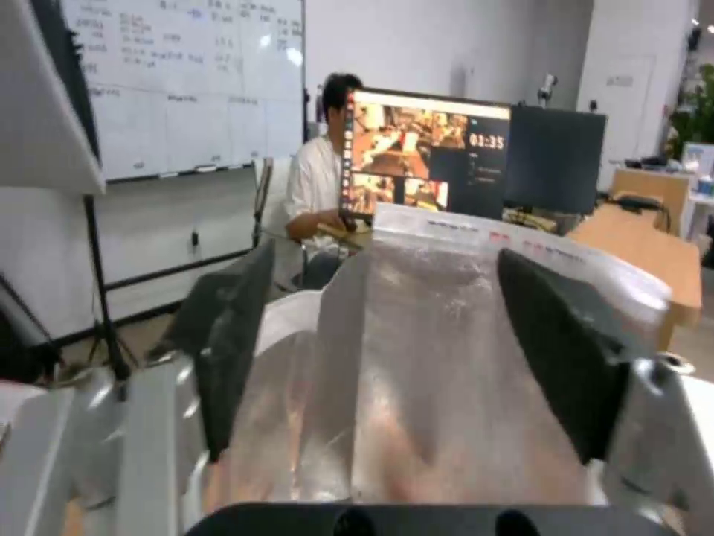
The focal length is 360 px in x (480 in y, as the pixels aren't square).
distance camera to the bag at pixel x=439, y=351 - 434 millimeters
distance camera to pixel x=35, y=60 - 1058 millimeters
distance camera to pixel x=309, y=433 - 384 millimeters
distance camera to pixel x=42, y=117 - 1177 millimeters
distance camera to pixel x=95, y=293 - 2556 millimeters
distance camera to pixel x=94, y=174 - 1302 millimeters
